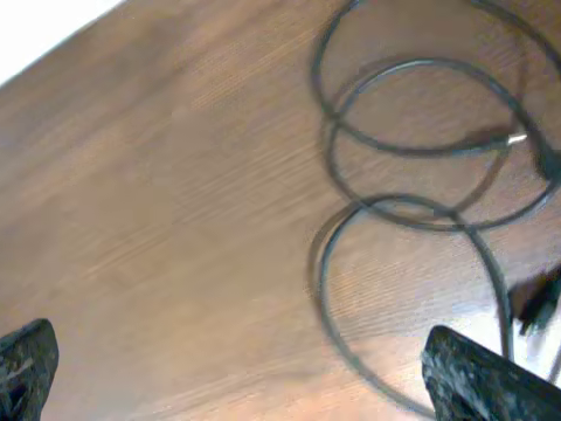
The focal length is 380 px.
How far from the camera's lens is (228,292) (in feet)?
1.189

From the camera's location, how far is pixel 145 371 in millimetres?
375

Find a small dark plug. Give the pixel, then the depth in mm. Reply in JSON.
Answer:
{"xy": [539, 303], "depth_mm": 322}

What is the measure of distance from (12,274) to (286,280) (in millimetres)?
315

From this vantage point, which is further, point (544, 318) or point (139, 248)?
point (139, 248)

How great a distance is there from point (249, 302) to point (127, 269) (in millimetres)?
132

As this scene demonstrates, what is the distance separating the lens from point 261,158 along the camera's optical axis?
359 millimetres

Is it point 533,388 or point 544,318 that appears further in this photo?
point 544,318

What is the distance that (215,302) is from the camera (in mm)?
364

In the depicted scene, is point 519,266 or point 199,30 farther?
point 199,30

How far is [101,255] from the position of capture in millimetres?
385

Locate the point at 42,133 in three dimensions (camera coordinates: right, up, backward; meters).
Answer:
(-0.266, 0.086, -0.398)

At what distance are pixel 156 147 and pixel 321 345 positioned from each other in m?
0.249

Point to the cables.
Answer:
(447,151)

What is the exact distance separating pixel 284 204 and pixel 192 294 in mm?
127

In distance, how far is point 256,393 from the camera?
35.7 centimetres

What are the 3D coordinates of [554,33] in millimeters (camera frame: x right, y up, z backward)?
(218, 142, -324)

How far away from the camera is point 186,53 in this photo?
0.373m

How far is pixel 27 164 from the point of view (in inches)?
15.81
